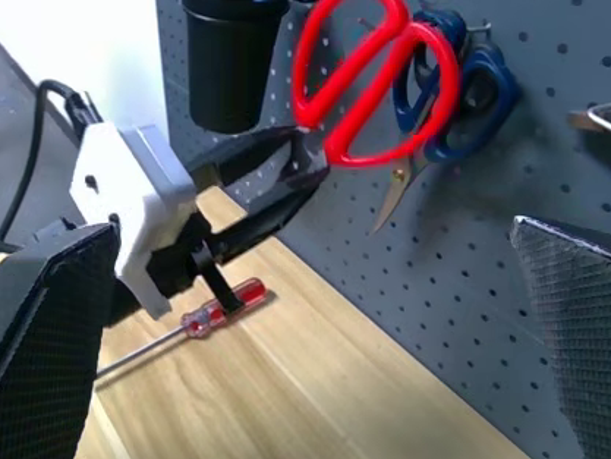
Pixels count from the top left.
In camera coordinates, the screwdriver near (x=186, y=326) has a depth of 516 millimetres.
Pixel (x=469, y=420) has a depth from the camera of 455 millimetres.
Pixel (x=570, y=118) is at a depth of 323 millimetres.
